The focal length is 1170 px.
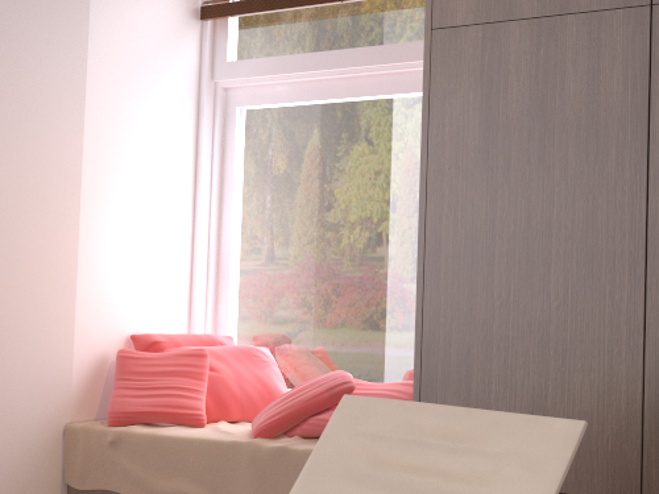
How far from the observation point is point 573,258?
10.3 ft

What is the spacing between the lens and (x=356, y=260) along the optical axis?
4.42 meters

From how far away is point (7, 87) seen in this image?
4075mm

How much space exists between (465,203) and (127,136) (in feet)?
5.27

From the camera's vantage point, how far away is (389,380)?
4306mm

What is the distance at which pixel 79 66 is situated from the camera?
426 centimetres

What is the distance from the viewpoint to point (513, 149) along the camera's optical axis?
3.28m

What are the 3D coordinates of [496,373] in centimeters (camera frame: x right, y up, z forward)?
(47, -36, 326)

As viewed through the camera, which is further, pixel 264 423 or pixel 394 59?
pixel 394 59

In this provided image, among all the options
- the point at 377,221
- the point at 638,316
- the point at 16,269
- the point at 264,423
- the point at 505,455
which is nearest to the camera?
the point at 505,455

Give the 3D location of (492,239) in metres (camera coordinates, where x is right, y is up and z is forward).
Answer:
(0.46, 0.02, 3.30)

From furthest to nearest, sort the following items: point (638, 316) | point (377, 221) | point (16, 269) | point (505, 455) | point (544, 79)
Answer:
point (377, 221), point (16, 269), point (544, 79), point (638, 316), point (505, 455)

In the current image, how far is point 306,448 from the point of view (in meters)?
3.61

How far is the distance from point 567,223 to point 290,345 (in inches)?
66.4

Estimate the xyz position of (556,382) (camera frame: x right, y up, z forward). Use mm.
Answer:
(621, -371, 3154)

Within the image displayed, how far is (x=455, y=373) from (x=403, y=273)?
100 centimetres

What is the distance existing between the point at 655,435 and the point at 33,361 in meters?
2.19

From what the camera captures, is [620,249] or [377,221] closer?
[620,249]

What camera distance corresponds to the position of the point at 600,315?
309 cm

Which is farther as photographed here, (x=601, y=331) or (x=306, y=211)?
(x=306, y=211)

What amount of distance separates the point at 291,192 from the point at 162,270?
58cm

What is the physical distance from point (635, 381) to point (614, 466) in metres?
0.23

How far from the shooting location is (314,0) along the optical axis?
14.5ft
